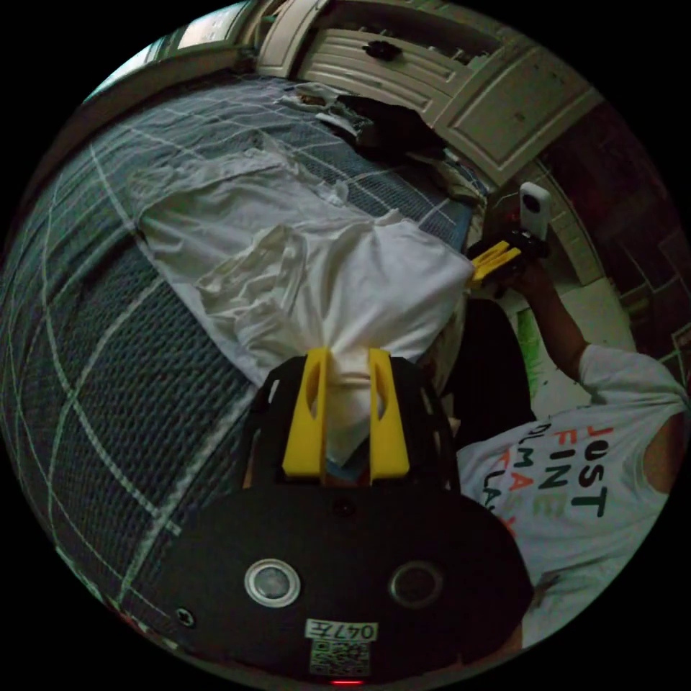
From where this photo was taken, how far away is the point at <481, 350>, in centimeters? Seen from the camera, the point at <481, 350> lies at a depth of 38.4 cm.
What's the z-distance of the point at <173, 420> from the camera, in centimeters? The point at <173, 420> has a depth from the camera of 13.9 cm.
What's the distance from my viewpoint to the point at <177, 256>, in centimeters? The point at <177, 256> is at a depth of 17.7 cm.
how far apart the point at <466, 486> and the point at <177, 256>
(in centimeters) The actual distance between the point at <466, 486> and the point at <177, 256> is close to 62.0 cm.
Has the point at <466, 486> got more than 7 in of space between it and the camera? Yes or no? Yes.
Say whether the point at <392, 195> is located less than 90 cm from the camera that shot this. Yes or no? Yes.
